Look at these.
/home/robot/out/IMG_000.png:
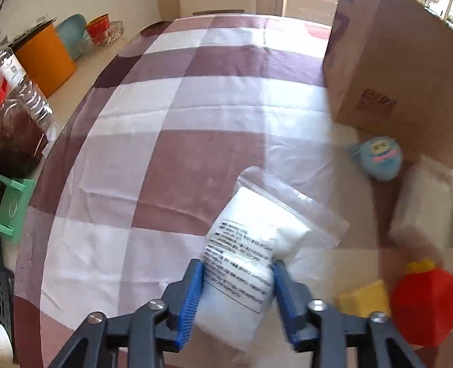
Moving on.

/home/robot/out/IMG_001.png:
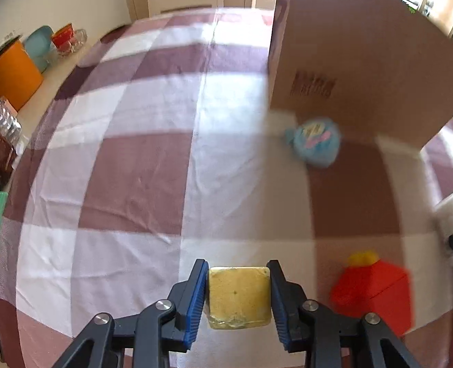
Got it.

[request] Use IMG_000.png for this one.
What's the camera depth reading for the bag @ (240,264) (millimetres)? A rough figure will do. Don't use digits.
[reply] one hundred seven millimetres
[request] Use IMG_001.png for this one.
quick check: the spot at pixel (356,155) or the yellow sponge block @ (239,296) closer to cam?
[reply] the yellow sponge block @ (239,296)
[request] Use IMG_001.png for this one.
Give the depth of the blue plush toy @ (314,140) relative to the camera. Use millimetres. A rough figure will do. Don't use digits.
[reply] one hundred seventy-four millimetres
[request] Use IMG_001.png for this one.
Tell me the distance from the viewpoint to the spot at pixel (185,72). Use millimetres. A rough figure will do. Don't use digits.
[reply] two hundred forty millimetres
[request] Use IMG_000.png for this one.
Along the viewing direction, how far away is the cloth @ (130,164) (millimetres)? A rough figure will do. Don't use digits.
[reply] one hundred eighty-one millimetres
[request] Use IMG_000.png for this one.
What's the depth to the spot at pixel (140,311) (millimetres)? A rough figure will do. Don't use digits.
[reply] sixty-five millimetres
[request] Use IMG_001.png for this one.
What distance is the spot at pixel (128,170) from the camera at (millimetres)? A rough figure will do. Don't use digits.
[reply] one hundred eighty-one millimetres
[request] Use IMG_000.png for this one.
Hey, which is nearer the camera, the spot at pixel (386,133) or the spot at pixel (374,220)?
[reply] the spot at pixel (374,220)
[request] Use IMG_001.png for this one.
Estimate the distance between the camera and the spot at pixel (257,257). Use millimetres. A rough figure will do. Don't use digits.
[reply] one hundred fifty-five millimetres
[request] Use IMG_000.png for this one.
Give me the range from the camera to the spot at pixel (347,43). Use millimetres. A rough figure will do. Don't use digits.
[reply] one hundred fifty-six millimetres
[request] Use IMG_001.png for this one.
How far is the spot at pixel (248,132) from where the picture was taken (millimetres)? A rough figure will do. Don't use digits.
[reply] two hundred four millimetres
